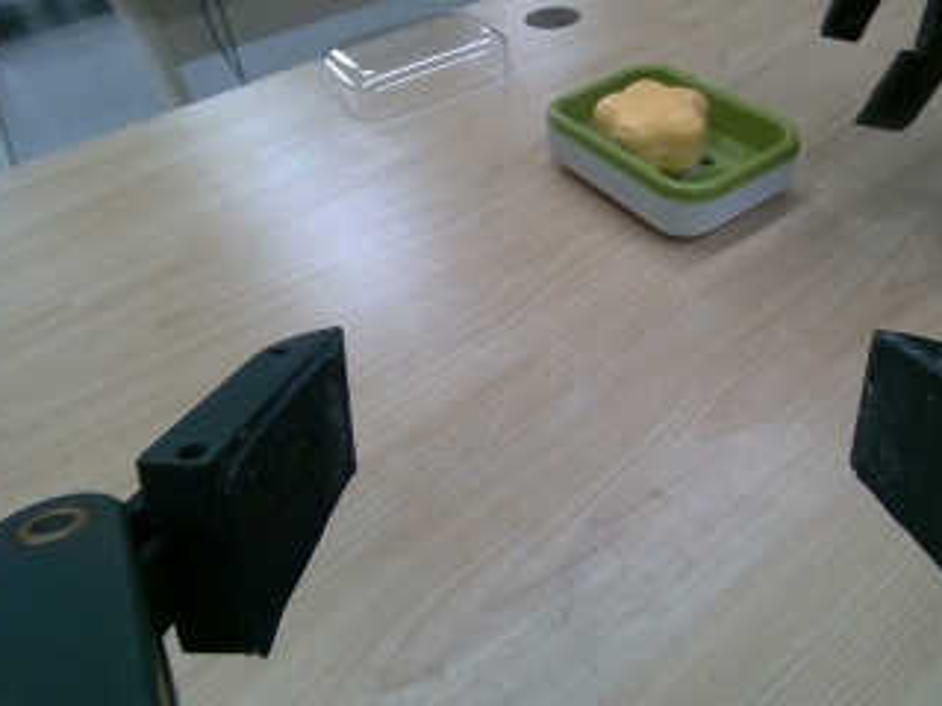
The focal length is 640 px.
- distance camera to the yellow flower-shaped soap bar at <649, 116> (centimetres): 34.9
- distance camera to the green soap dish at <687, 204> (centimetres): 32.3
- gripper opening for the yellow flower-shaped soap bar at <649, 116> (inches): 2.5
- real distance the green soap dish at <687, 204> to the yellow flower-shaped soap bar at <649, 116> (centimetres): 6.2
